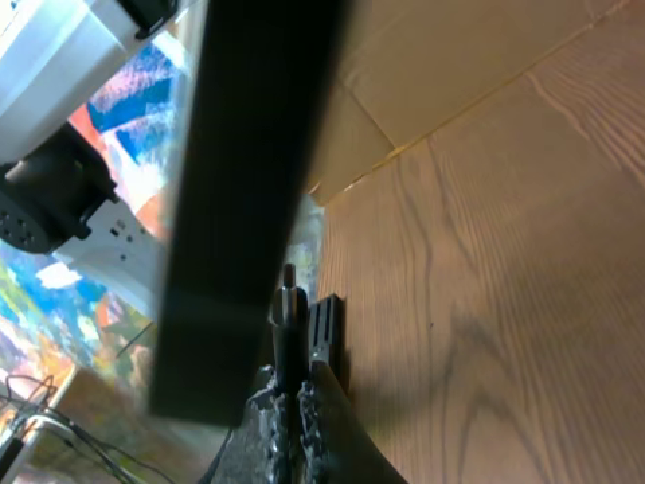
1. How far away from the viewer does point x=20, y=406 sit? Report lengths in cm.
Around 138.3 cm.
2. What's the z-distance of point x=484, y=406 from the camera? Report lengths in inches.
Around 16.5 in.
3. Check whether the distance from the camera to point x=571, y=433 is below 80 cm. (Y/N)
Y.
